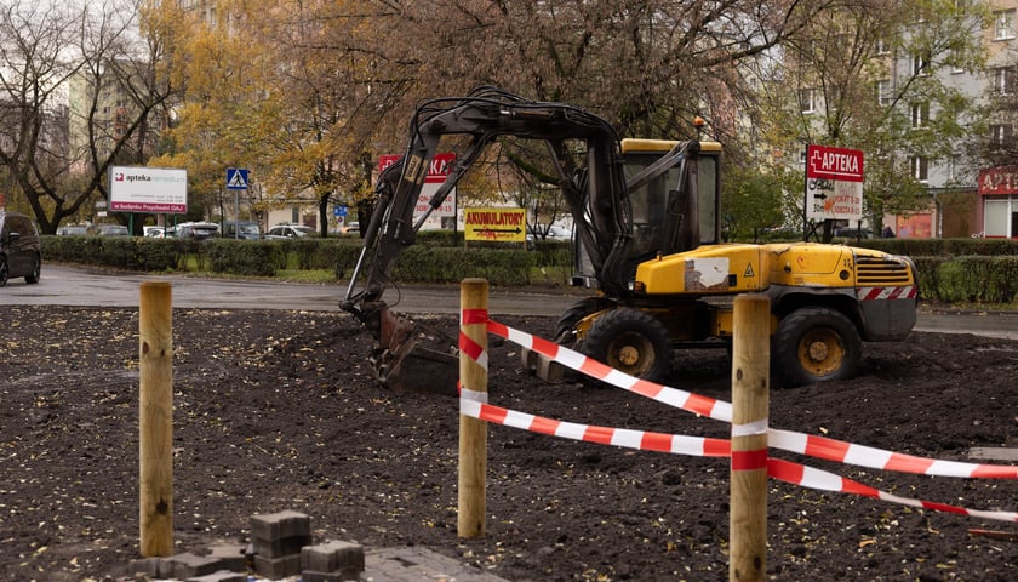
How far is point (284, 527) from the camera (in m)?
5.125
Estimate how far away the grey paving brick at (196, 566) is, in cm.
488.7
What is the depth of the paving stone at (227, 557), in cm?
499.6
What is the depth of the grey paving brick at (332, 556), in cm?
491.8
